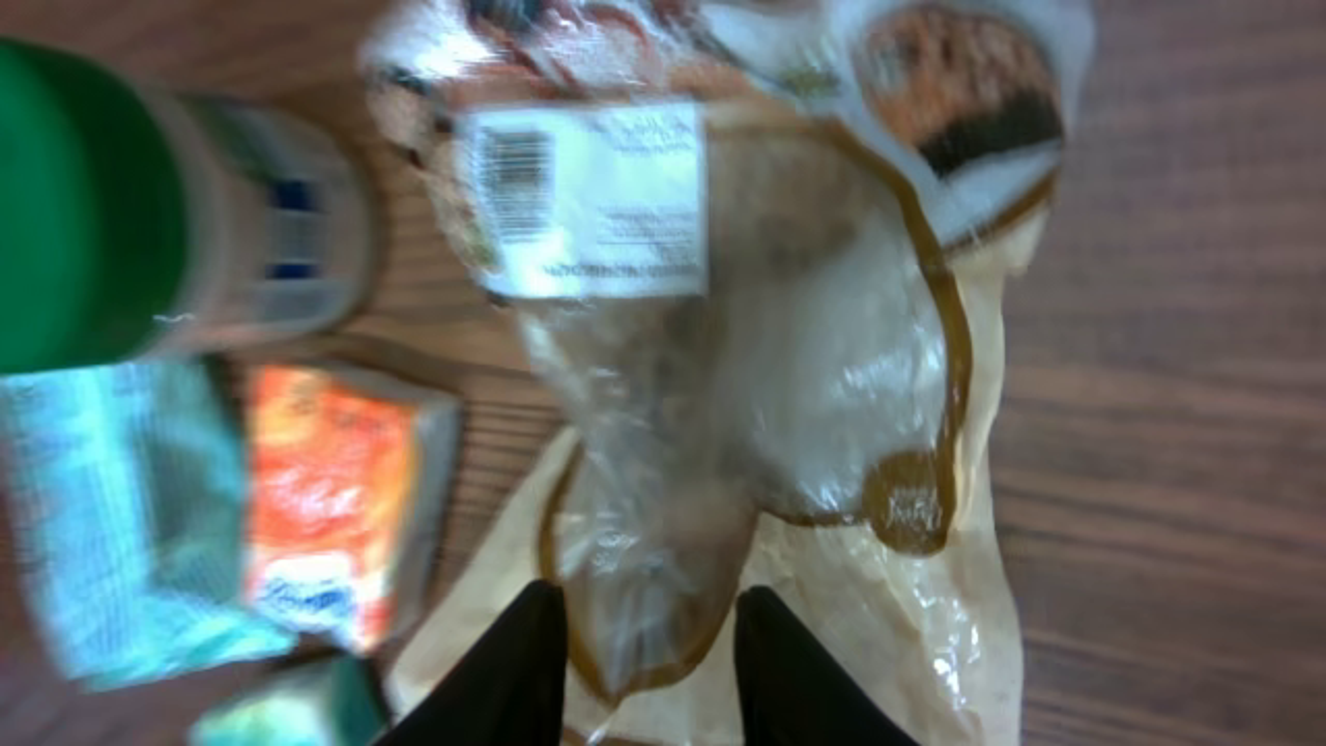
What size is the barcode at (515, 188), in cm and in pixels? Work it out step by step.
True span ≈ 2.2 cm
Edges: (515, 131), (515, 241)
Apparent span = 241 - 131 = 110 px
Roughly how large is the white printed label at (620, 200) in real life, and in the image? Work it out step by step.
True span ≈ 4.6 cm
Edges: (474, 205), (702, 198)
Apparent span = √((702 - 474)² + (205 - 198)²) = 228 px
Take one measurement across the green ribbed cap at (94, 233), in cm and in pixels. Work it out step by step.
True span ≈ 6.0 cm
Edges: (94, 65), (94, 363)
Apparent span = 363 - 65 = 298 px
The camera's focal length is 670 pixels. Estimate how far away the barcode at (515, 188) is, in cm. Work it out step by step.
Depth = focal length · true span / apparent span = 670 · 2.2 / 110 = 13.4 cm
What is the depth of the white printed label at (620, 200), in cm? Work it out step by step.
Depth = focal length · true span / apparent span = 670 · 4.6 / 228 = 13.5 cm
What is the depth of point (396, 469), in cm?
17.9
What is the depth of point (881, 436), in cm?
15.6
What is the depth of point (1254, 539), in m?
0.151
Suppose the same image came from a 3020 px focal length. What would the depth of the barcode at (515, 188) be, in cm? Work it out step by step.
Depth = focal length · true span / apparent span = 3020 · 2.2 / 110 = 60.4 cm
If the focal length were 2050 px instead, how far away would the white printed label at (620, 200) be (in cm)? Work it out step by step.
Depth = focal length · true span / apparent span = 2050 · 4.6 / 228 = 41.4 cm
